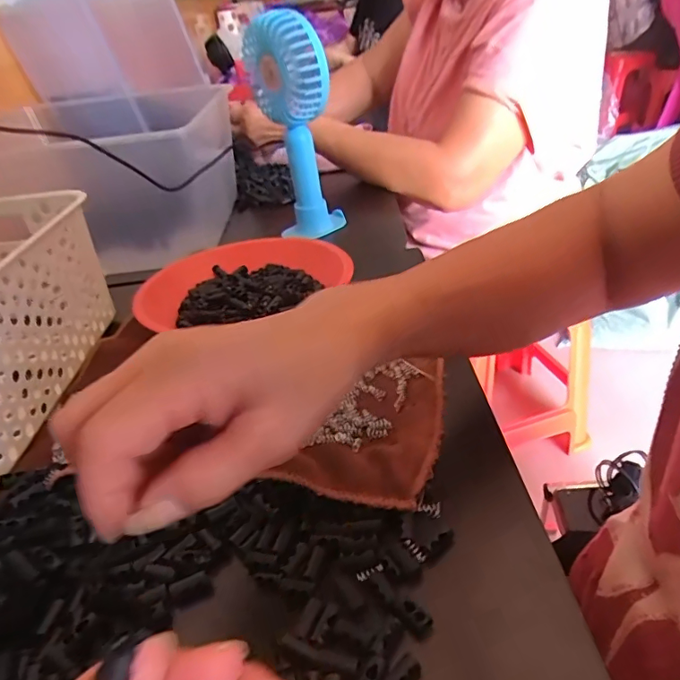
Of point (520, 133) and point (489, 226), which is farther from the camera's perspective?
point (489, 226)

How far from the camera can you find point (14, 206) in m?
0.500

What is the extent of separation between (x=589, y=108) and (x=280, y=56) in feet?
1.779

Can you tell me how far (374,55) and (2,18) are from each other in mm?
626

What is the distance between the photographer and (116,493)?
0.192 metres

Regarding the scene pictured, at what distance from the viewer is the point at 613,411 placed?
1.236m

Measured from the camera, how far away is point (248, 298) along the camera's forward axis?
1.505 ft

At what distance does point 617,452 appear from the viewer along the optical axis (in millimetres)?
1227

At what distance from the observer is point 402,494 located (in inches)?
10.69

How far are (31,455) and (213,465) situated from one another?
0.243 metres

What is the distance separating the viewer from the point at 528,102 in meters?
0.756

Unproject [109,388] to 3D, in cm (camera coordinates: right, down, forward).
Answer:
(-8.7, 1.9, 20.1)

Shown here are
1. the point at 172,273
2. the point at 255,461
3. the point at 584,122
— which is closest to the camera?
the point at 255,461

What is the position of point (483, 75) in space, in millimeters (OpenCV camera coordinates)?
(197, -355, 711)

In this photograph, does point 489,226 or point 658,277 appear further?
point 489,226

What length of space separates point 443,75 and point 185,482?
0.806 meters

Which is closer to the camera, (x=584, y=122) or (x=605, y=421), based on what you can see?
(x=584, y=122)

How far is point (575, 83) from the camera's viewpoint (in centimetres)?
78.4

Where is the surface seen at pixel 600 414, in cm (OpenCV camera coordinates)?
(66.6, 19.1, 123.6)

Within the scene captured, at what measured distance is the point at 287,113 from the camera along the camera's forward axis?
58.0 cm

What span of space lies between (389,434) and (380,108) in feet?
3.306

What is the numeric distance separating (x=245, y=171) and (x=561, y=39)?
501mm

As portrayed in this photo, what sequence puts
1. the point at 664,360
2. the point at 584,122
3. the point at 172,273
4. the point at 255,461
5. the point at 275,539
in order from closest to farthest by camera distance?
the point at 255,461
the point at 275,539
the point at 172,273
the point at 584,122
the point at 664,360
